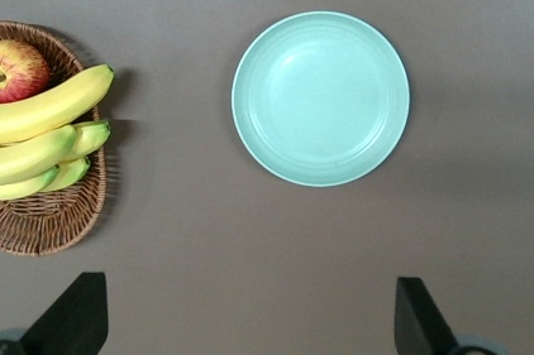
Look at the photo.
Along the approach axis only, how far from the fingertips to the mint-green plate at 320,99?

411 mm from the fingertips.

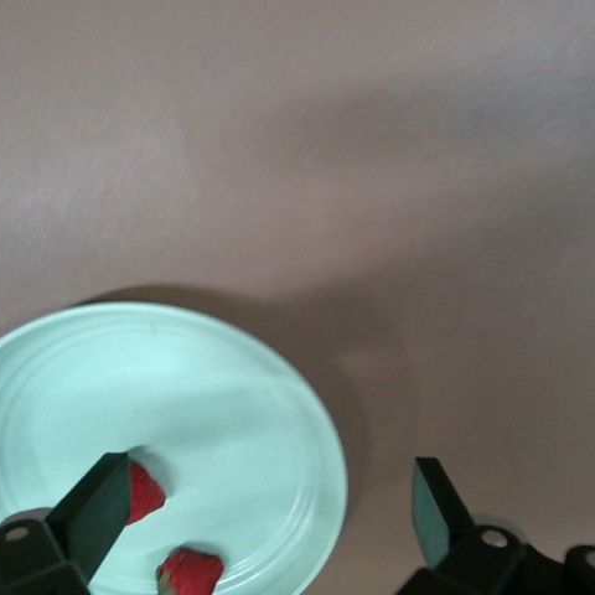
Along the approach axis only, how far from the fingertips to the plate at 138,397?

76 mm from the fingertips.

